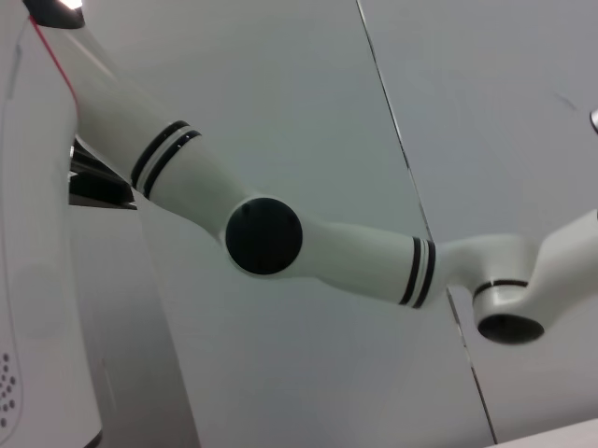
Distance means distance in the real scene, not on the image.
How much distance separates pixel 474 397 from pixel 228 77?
574mm

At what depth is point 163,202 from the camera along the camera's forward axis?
1.462ft

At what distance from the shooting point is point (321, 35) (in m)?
0.83

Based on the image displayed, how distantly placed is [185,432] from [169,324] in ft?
7.18

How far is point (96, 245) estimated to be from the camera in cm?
280.9

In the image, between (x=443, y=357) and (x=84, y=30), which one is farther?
(x=443, y=357)

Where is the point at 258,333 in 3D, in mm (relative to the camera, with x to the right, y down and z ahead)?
(-67, 154, 808)

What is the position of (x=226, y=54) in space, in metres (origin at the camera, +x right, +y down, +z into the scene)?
(-0.115, -0.252, 0.836)

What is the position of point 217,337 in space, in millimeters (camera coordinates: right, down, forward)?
(-126, 160, 811)

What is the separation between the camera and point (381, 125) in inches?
32.19

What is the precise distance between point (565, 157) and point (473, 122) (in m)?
0.14

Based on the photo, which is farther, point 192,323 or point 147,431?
point 147,431

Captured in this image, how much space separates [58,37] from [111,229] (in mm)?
2539

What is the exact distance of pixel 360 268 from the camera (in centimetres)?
43.6

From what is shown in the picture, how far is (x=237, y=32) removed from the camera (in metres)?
0.84

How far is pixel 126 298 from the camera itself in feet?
9.14

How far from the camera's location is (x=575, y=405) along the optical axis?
0.78 m

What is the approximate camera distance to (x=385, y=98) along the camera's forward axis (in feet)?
2.69

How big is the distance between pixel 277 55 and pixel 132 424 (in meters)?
2.42

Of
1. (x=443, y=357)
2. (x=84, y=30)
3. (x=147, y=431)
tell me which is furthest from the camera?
(x=147, y=431)

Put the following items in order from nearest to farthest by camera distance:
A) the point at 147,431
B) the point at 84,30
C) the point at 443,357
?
the point at 84,30 < the point at 443,357 < the point at 147,431

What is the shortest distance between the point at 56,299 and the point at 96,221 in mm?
2673
